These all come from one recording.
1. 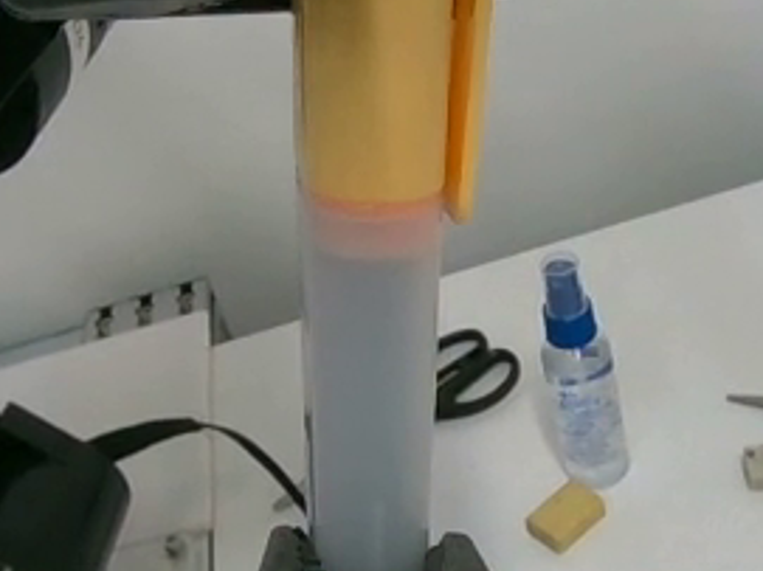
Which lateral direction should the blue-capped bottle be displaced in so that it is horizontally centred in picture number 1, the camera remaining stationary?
left
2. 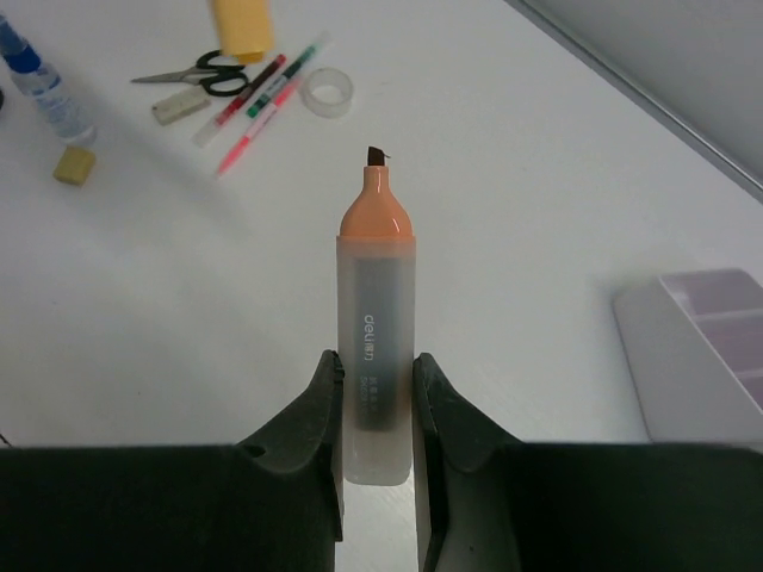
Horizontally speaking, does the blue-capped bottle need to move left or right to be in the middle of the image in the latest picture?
right
